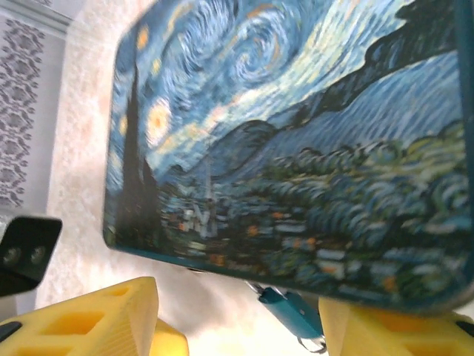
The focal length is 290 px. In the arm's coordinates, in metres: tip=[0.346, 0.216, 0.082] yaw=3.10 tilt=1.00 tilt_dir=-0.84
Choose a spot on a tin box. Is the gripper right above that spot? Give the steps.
Tin box: at (296, 147)
Where the gripper would land: (239, 291)
Gap right in the image ~ 0.028 m
Gap up in the image ~ 0.040 m
Image right, in the arm's axes = (cos(yaw), sin(yaw)) = (cos(3.10), sin(3.10)) = (-0.999, 0.042)
Image up, in the arm's axes = (-sin(yaw), cos(yaw)) = (-0.042, -0.999)
Move = gap right * image right + gap up * image up = 0.028 * (-0.999, 0.042) + 0.040 * (-0.042, -0.999) = (-0.030, -0.039) m
New position = tip + move = (0.346, 0.216) + (-0.030, -0.039) = (0.316, 0.177) m
Distance to move = sqrt((-0.030)**2 + (-0.039)**2) = 0.049 m
Lined up (within 0.02 m)? 0.049 >= 0.02, so no
